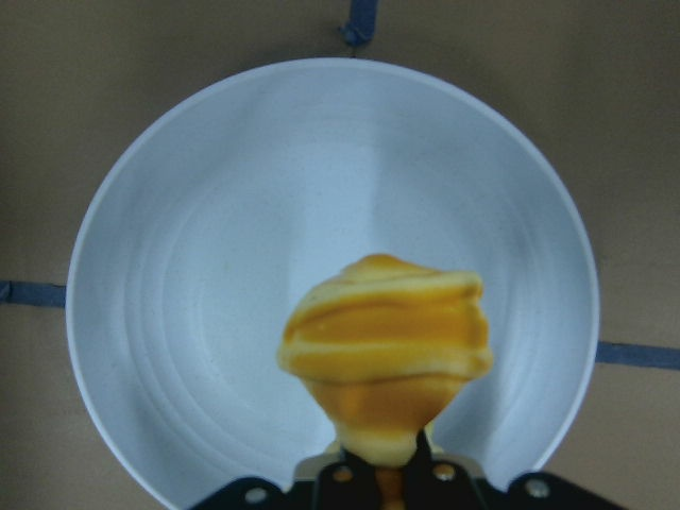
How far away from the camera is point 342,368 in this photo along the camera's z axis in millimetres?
127

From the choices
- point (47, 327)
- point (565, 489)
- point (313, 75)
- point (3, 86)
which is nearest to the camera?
point (565, 489)

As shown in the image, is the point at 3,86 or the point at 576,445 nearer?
the point at 3,86

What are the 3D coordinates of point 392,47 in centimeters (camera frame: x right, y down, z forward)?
(1.9, -8.0, 19.0)

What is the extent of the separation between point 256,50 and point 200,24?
2.3 centimetres

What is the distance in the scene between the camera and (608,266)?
210mm

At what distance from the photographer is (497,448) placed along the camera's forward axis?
210 mm

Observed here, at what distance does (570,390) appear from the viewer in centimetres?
19.6

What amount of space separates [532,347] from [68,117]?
0.209m

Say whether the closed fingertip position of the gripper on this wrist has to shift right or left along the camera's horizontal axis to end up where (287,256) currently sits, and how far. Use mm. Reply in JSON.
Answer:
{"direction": "left", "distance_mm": 34}

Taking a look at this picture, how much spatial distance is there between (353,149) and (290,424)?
123 mm

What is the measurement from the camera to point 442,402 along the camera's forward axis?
13.0cm

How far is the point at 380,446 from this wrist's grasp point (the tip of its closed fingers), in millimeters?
37

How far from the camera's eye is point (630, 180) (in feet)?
0.661

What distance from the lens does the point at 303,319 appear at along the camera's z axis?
0.134m

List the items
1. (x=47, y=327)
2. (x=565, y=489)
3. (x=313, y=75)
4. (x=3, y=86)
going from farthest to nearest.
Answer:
(x=47, y=327), (x=3, y=86), (x=313, y=75), (x=565, y=489)

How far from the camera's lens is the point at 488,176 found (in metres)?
0.190

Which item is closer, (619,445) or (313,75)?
(313,75)

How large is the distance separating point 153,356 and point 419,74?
0.151 m

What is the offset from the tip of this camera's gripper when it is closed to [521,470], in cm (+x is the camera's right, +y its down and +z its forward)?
(6.2, 3.1, 4.3)

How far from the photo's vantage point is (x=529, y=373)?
20.6cm

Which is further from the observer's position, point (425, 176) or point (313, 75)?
point (425, 176)

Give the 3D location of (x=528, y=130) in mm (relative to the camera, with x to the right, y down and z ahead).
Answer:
(74, -50, 197)

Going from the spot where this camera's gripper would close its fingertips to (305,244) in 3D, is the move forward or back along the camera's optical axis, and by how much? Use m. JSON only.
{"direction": "forward", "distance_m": 0.042}

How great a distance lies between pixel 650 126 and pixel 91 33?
0.727 feet

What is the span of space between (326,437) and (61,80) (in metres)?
0.184

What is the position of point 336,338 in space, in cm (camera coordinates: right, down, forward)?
(-0.2, 2.2, 12.9)
